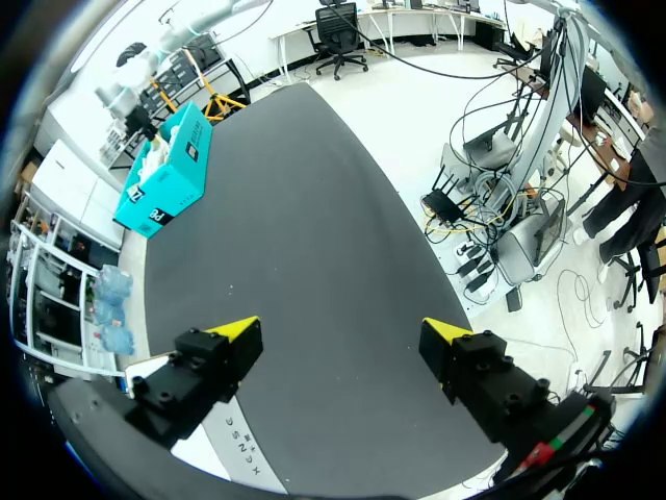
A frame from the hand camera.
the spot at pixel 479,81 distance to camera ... 1600 mm.
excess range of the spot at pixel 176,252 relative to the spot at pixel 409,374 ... 192 mm.
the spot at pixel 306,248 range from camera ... 373 mm.
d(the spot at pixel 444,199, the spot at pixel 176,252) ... 1138 mm.
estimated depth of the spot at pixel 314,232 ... 381 mm.
